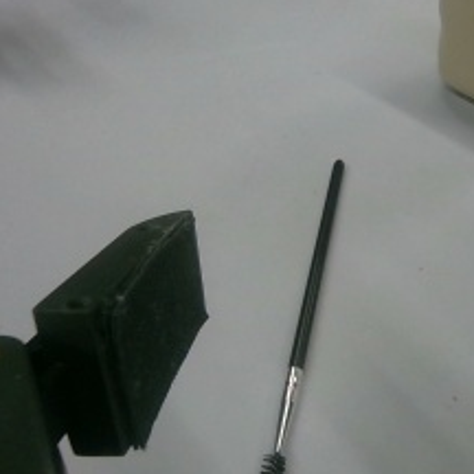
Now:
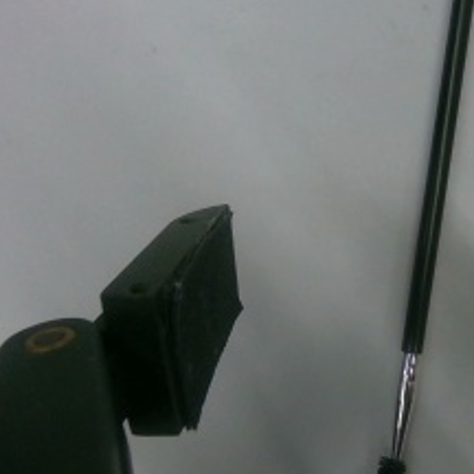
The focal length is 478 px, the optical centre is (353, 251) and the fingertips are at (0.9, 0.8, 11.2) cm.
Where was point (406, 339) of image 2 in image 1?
[293, 355]
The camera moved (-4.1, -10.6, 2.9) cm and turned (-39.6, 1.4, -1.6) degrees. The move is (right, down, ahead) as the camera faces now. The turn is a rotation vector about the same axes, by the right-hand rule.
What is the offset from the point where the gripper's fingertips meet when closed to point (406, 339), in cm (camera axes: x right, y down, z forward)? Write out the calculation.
Same point in image 1: (293, 355)
Lens distortion: small
Without the rotation = (293, 355) rotated by (39.6, -1.4, 1.6) degrees = (276, 2)
Shift in y = 2 − 339 = -337 px
Pixels from centre = 2 − 251 = -249 px
Depth = (focal length × move down − pixels from centre × move ahead) / shift = (478 × (-10.6) − (-249) × 2.9) / (-337) = (-5066.8 − (-722.1)) / (-337) = -4344.7 / (-337) = 12.9 cm
Right of the camera = (x − centre x) × depth / focal length = (406 − 353) × 12.9 / 478 = 1.4 cm
Down from the camera = (y − centre y) × depth / focal length = (339 − 251) × 12.9 / 478 = 2.4 cm
Offset = (right, down, depth) − fingertips = (1.4, 2.4, 12.9) − (0.9, 0.8, 11.2) = (0.5, 1.6, 1.7) cm
Is that point where the fingertips would close? no
